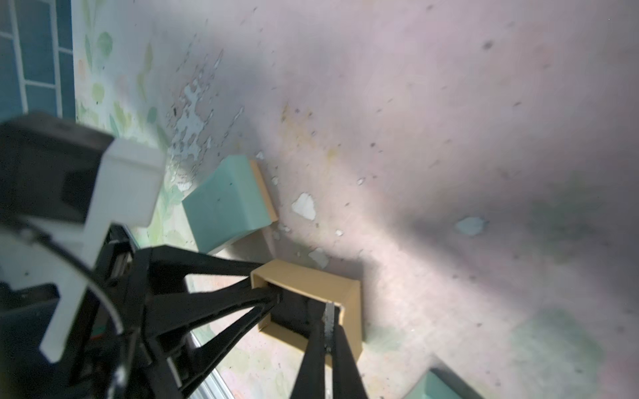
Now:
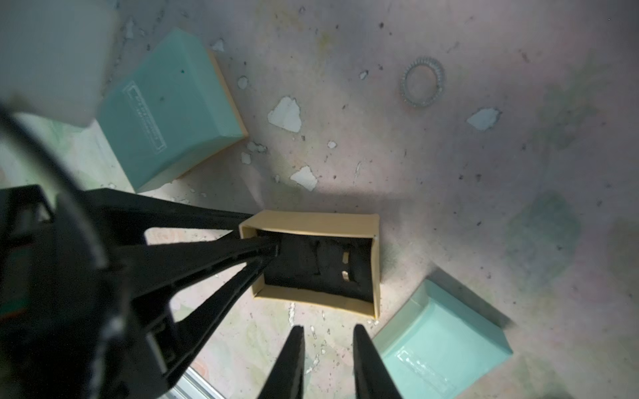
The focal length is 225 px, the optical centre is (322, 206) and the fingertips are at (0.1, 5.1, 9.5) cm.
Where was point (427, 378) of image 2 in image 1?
out of view
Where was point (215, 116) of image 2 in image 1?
[248, 216]
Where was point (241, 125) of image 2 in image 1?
[272, 213]
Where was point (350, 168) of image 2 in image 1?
[354, 254]
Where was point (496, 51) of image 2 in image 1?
[474, 168]
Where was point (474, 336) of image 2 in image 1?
out of view
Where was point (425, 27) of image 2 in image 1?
[408, 147]
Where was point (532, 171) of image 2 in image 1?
[529, 281]
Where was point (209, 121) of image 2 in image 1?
[244, 219]
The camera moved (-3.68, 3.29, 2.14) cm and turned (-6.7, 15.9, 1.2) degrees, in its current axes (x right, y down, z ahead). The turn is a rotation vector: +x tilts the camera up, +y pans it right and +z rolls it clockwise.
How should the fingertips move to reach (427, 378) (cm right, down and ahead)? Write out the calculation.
Match in image 1: out of view, so can't triangulate
Estimated depth ≈ 13.6 cm
Right of the camera ≈ 6.4 cm
Down from the camera ≈ 9.7 cm
From the fingertips = (right, down, depth) − fingertips = (6.4, 9.7, 13.6) − (0.1, 5.1, 9.5) = (6.3, 4.6, 4.1) cm
If I closed now, would that point be between the fingertips? no
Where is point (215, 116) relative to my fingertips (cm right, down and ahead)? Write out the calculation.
Match in image 1: (248, 216)
Lens distortion: small, but non-square pixels can throw off triangulation
Estimated depth ≈ 11.7 cm
Right of the camera ≈ -5.6 cm
Down from the camera ≈ -4.4 cm
From the fingertips = (right, down, depth) − fingertips = (-5.6, -4.4, 11.7) − (0.1, 5.1, 9.5) = (-5.7, -9.5, 2.2) cm
If I closed now, would that point be between the fingertips? no
